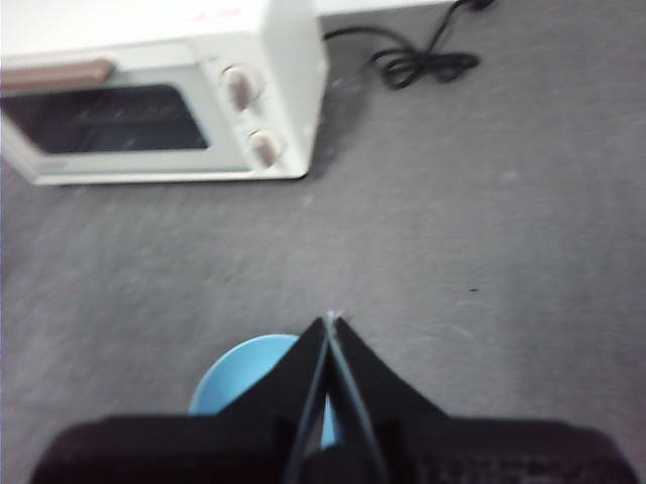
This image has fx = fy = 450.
The camera sees pixel (551, 39) at a depth of 24.2 inches.
In this image, the depth of pixel (387, 430) is roughly 2.6 inches.
Pixel (585, 26) appears at a camera distance of 24.3 inches.
distance from pixel (450, 277) to pixel (551, 39) is roughly 15.7 inches
From the viewpoint of this photo, pixel (615, 270) is 16.3 inches away.
From the viewpoint of this photo, pixel (450, 277) is 17.2 inches away.
From where the picture was taken, pixel (478, 245) is about 17.8 inches away.
Pixel (537, 333) lies at a distance from pixel (615, 270) of about 3.8 inches.
